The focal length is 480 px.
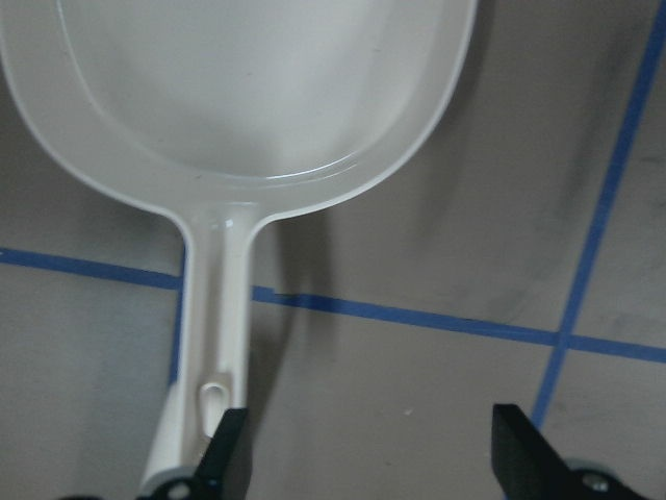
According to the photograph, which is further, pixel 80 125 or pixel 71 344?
pixel 71 344

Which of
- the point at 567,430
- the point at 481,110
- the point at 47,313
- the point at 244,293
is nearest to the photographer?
the point at 244,293

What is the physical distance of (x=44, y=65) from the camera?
25.2 cm

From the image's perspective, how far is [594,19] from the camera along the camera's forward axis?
0.870 ft

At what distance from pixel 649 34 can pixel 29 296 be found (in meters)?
0.397

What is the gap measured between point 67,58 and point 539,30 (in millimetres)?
258

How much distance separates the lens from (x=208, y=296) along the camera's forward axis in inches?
9.11

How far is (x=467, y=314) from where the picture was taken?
1.006 feet

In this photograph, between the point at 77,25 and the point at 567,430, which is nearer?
the point at 77,25

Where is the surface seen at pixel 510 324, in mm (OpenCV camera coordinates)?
(113, 46, 309)

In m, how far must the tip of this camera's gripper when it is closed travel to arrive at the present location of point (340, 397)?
0.164

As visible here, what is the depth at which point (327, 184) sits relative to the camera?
254mm

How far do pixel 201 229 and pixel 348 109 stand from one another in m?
0.108

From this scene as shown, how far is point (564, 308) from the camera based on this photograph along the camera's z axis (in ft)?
1.005

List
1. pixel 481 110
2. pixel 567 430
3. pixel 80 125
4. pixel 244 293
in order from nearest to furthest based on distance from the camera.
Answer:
pixel 244 293
pixel 80 125
pixel 481 110
pixel 567 430

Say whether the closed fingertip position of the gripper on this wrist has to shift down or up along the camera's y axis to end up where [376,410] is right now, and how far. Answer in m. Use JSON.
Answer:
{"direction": "down", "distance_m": 0.048}

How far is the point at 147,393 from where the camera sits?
31.8 cm

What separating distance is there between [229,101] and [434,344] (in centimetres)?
19.4

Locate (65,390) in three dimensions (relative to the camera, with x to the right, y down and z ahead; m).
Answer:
(-0.177, 0.091, 0.317)

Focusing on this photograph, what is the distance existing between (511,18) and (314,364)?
0.770ft

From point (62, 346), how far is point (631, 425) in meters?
0.381

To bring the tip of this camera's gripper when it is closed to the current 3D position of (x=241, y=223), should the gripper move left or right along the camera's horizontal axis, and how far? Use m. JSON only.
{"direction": "left", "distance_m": 0.056}

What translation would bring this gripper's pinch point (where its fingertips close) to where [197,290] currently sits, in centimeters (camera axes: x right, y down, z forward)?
(-7.7, -4.0, 6.8)

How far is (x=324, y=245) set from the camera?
0.295 meters

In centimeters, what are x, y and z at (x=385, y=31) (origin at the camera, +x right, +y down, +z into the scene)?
(2.8, -11.9, 26.2)

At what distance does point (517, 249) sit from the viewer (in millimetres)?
297
